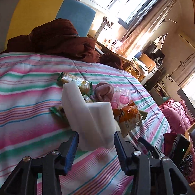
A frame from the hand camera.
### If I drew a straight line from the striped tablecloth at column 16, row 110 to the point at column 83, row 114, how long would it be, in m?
0.137m

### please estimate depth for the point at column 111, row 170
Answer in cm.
16.2cm

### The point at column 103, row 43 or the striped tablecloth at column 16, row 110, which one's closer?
The striped tablecloth at column 16, row 110

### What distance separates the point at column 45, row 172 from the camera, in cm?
4.7cm

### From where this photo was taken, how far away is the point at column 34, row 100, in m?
0.187m

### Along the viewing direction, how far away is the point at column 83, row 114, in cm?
13.0cm

